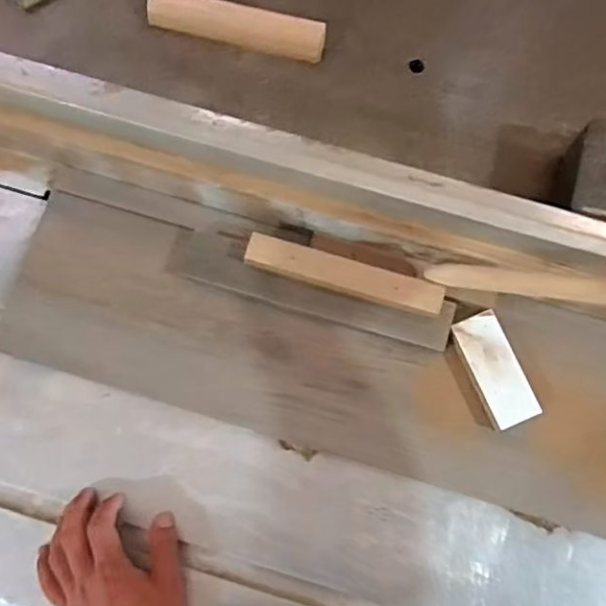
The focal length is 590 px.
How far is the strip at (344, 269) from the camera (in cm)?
51.5
